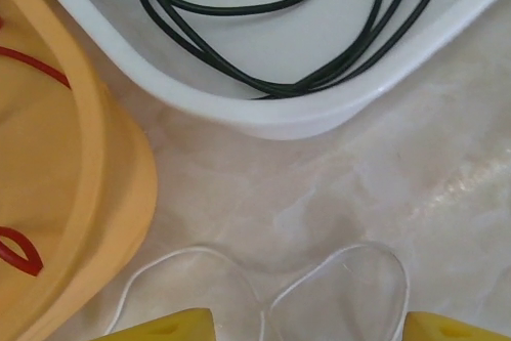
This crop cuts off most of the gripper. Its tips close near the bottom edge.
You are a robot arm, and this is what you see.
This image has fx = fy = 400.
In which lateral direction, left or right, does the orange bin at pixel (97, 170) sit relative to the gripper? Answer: Confirmed: left.
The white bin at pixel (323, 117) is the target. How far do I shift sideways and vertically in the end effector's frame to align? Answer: It's 0.3 cm right and 4.5 cm up in the gripper's frame.
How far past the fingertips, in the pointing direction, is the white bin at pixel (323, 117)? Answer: 2.0 cm forward.
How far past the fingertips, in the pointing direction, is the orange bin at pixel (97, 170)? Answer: That'd be 1.3 cm.
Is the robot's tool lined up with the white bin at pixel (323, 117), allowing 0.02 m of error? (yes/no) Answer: No.
